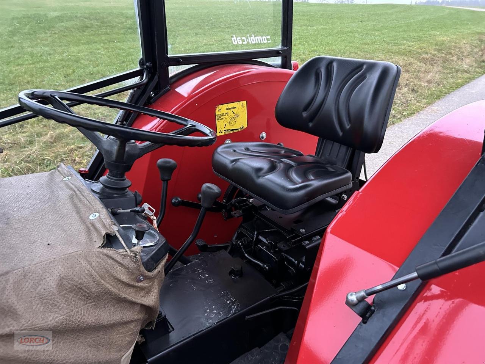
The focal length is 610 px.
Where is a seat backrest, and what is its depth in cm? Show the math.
Pixel: (340, 101)
Opposite edges: (276, 103), (393, 100)
Size in pixels = sqrt((393 - 276)**2 + (103 - 100)**2) = 117 px
Physical size ~ 38.5 cm
Depth = focal length * physical size / size in pixels = 610 * 38.5 / 117 = 200.7 cm
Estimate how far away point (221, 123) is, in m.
2.091
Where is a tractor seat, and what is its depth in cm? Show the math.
Pixel: (324, 116)
Opposite edges: (248, 193), (392, 64)
Size in pixels = sqrt((392 - 248)**2 + (193 - 64)**2) = 193 px
Physical size ~ 61.8 cm
Depth = focal length * physical size / size in pixels = 610 * 61.8 / 193 = 195.3 cm
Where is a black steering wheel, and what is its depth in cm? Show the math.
Pixel: (117, 133)
Opposite edges: (18, 101), (212, 143)
Size in pixels = sqrt((212 - 18)**2 + (143 - 101)**2) = 198 px
Physical size ~ 46.9 cm
Depth = focal length * physical size / size in pixels = 610 * 46.9 / 198 = 144.5 cm
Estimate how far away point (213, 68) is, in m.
2.136
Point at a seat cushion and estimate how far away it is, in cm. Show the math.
Pixel: (279, 174)
Opposite edges: (212, 160), (348, 188)
Size in pixels = sqrt((348 - 212)**2 + (188 - 160)**2) = 139 px
Physical size ~ 42.2 cm
Depth = focal length * physical size / size in pixels = 610 * 42.2 / 139 = 185.2 cm
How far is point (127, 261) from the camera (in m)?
1.314
